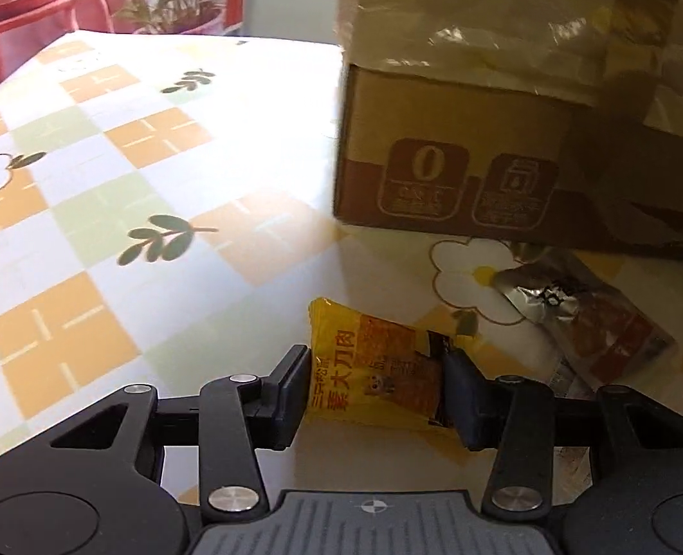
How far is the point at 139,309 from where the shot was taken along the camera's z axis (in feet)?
0.611

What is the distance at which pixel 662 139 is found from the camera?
7.02 inches

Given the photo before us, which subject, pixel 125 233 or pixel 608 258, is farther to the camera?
pixel 608 258

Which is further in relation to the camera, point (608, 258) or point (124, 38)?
point (124, 38)

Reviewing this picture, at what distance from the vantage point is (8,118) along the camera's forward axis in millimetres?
274

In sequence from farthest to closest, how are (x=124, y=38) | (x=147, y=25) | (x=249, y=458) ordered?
(x=147, y=25) → (x=124, y=38) → (x=249, y=458)

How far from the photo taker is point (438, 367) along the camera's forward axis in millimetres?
151

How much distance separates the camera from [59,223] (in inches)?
8.35

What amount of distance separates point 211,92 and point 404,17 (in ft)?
0.657

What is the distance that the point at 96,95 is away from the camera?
11.84 inches

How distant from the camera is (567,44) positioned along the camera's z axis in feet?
0.502

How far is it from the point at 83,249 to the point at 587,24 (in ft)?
0.778

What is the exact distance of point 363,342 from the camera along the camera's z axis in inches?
5.85

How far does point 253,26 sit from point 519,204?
1.494m

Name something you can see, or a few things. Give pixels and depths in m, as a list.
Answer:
- flowered tablecloth [63, 260]: 0.197 m
- yellow snack packet [378, 375]: 0.147 m
- cardboard box [577, 80]: 0.163 m

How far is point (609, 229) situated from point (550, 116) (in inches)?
3.29

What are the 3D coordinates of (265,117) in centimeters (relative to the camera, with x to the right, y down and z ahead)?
(-5.0, -10.2, 29.5)

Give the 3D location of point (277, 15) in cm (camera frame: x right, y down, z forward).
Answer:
(-22.5, -86.0, 140.9)
